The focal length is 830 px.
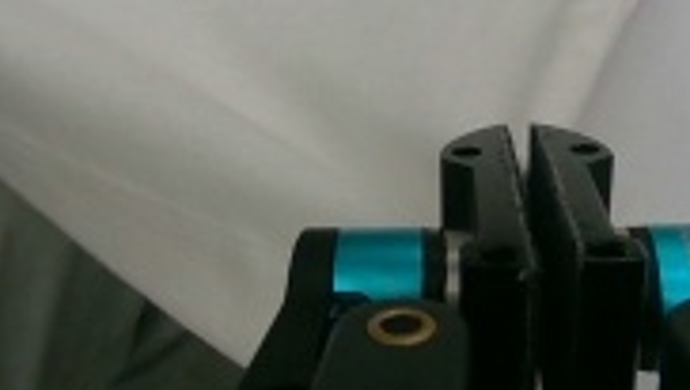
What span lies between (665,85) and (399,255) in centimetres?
11.4

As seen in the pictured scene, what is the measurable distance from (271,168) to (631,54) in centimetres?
8.7

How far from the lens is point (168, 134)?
0.571ft

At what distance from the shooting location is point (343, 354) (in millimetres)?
71

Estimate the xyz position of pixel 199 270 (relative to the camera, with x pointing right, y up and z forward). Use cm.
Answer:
(-2.8, -1.5, 16.6)

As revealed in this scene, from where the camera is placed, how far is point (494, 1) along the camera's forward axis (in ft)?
0.620

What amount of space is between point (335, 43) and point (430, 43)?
0.071 ft

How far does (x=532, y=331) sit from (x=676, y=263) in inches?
0.65

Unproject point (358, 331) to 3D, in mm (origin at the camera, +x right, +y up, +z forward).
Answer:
(1, -12, 74)

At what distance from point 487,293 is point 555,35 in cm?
11.5

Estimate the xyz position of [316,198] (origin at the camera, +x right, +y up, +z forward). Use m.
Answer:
(-0.005, -0.001, 0.166)

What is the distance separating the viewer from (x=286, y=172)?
0.170 m

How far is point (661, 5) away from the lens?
193mm

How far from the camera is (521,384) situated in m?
0.083

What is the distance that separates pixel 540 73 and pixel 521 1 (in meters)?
0.022

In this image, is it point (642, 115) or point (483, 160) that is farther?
point (642, 115)

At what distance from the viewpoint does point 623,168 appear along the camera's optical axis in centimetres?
16.7

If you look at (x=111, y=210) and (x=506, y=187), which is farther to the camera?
(x=111, y=210)

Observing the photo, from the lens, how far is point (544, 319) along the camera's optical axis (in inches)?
3.63

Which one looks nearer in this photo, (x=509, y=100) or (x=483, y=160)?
(x=483, y=160)

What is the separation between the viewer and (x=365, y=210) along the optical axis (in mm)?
168
